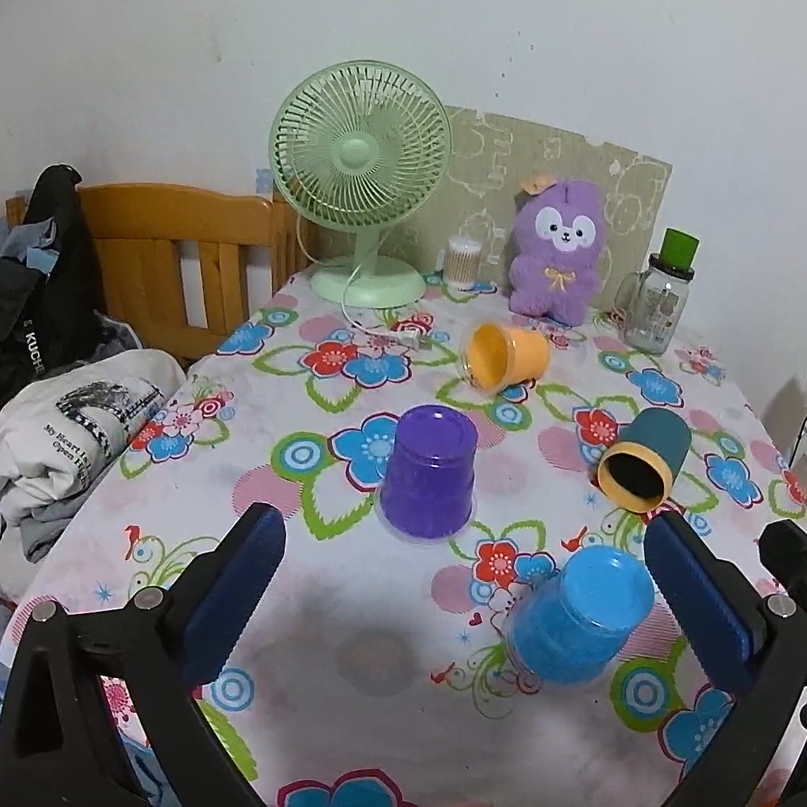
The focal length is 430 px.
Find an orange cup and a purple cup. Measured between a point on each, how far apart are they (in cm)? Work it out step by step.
Orange cup: pixel (502, 356), depth ≈ 45.8 cm
Purple cup: pixel (428, 483), depth ≈ 27.0 cm
Gap across the image ≈ 11.2 cm
Depth gap = 45.8 - 27.0 = 18.8 cm
Straight-line distance = sqrt(gap across the image^2 + depth gap^2) = sqrt(11.2^2 + 18.8^2) = 21.9 cm
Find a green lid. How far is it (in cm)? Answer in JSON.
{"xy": [678, 248], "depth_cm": 54.1}
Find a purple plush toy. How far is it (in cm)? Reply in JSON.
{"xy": [561, 232], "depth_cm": 59.9}
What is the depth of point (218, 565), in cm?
7.7
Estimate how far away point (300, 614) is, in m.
0.23
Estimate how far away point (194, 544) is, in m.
0.25
